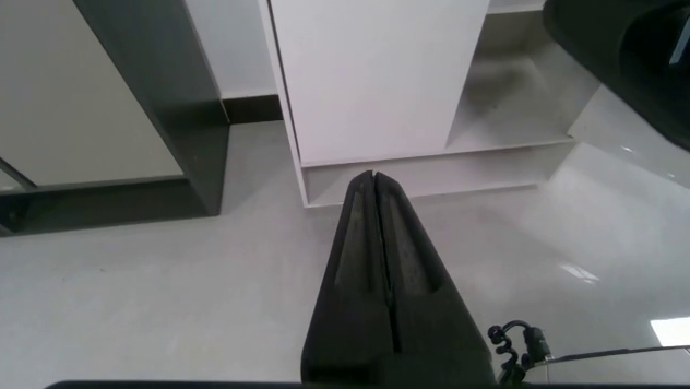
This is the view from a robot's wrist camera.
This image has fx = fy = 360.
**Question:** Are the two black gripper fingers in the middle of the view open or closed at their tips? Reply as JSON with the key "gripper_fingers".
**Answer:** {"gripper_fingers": "closed"}

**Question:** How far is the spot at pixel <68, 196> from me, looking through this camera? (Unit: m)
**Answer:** 0.659 m.

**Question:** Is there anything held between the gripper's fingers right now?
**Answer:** No, nothing

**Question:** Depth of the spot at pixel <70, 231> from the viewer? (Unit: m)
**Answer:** 0.647 m.

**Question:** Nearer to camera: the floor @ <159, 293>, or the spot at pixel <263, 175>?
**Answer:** The floor @ <159, 293>.

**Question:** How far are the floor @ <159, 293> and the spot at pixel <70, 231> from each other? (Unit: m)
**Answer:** 0.230 m.

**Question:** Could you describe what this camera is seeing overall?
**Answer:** A black two-fingered gripper points out over a pale, glossy floor. Beyond it stands a white cabinet with a flat panel and an open compartment, and a dark grey piece of furniture with a light panel is on the left. A dark rounded object pokes in at the upper right, and a thin black cable with a coiled part lies at the lower right.

